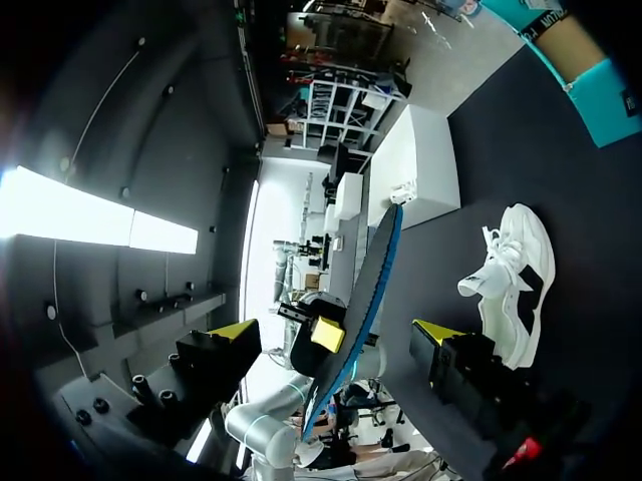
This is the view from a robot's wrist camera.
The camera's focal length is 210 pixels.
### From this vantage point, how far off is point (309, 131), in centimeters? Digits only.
454.7

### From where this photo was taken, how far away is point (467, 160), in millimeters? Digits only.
436

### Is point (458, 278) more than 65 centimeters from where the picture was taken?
no

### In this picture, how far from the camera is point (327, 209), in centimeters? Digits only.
278.7

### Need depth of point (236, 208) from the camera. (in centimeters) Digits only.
456.9

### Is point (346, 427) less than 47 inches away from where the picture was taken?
no

